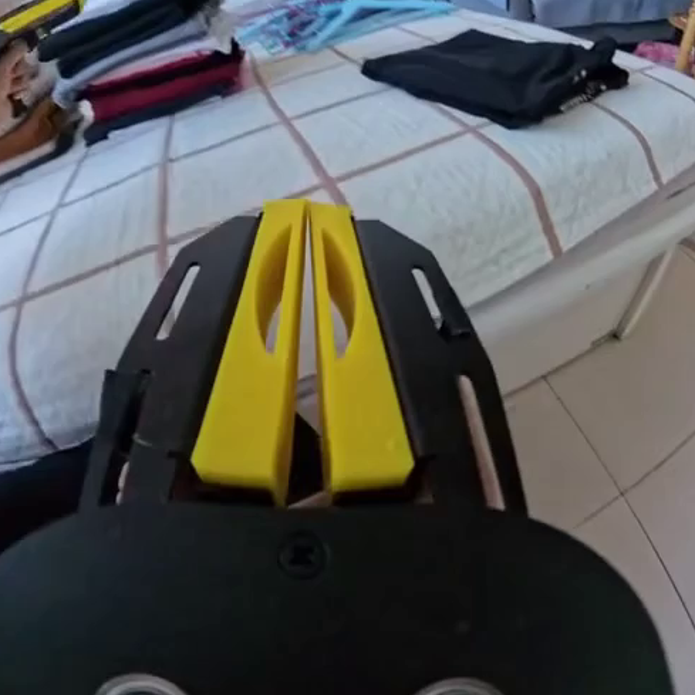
**Question:** Less than 90 centimeters between the lens and point column 559, row 253?
A. Yes B. No
**Answer:** A. Yes

**Question:** nearer the camera? point column 279, row 85 or point column 623, row 33
A. point column 623, row 33 B. point column 279, row 85
**Answer:** B. point column 279, row 85

**Question:** Could you work out the distance between point column 10, row 348 and point column 623, row 33?
A. 110.8 centimeters B. 174.1 centimeters C. 429.6 centimeters D. 273.5 centimeters
**Answer:** D. 273.5 centimeters

**Question:** From the camera, how far is point column 340, row 131?
A. 45.7 centimeters B. 22.3 centimeters
**Answer:** A. 45.7 centimeters

**Question:** Looking at this photo, is point column 10, row 348 or point column 103, row 51 farther from where the picture was taken?
A. point column 103, row 51 B. point column 10, row 348
**Answer:** A. point column 103, row 51

**Question:** Along the viewing direction, how far away is point column 400, row 157?
A. 76.7 centimeters B. 40.1 centimeters
**Answer:** B. 40.1 centimeters

**Question:** In three-dimensional space, how far apart are point column 340, row 131 and point column 400, row 157?
A. 11.0 centimeters B. 5.9 centimeters
**Answer:** A. 11.0 centimeters

